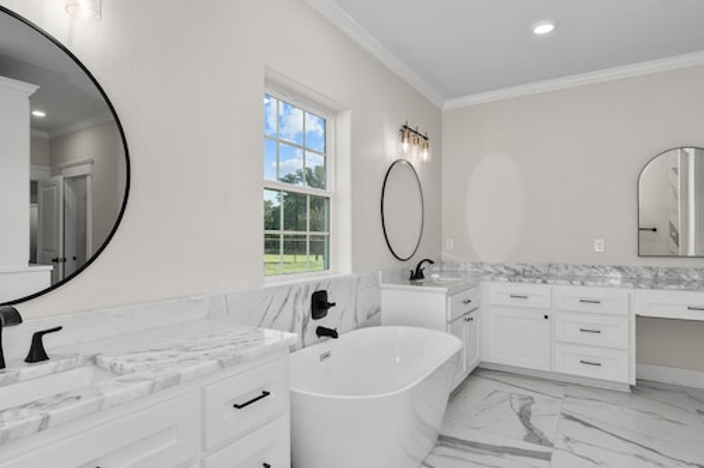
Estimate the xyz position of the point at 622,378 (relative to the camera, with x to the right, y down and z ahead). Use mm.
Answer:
(2087, 1126, 3468)

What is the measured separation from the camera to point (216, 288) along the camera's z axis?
198cm

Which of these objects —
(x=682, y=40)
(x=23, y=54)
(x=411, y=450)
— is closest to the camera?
(x=23, y=54)

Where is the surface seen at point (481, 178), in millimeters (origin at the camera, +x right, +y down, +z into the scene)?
(1323, -568, 4585)

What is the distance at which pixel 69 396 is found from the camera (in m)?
0.95

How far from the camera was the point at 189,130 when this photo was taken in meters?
1.88

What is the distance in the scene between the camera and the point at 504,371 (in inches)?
158

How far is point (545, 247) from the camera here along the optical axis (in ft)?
14.1

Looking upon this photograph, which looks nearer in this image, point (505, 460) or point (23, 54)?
point (23, 54)

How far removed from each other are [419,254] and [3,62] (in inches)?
136

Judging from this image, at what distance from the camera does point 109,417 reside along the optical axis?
968 mm

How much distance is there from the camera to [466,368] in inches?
139

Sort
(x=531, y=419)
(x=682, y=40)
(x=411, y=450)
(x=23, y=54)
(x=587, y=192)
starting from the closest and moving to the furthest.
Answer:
(x=23, y=54) → (x=411, y=450) → (x=531, y=419) → (x=682, y=40) → (x=587, y=192)

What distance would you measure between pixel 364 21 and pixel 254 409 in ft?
8.69

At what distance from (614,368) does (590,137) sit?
205 cm

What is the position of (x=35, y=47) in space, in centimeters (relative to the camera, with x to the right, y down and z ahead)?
(-101, -60, 134)

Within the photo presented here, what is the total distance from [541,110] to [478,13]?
1693 mm

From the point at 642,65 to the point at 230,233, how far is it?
12.6 ft

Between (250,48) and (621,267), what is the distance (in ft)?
11.8

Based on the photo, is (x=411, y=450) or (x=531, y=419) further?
(x=531, y=419)

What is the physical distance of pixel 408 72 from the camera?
152 inches

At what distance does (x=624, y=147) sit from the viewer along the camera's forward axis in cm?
403

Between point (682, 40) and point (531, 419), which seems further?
point (682, 40)
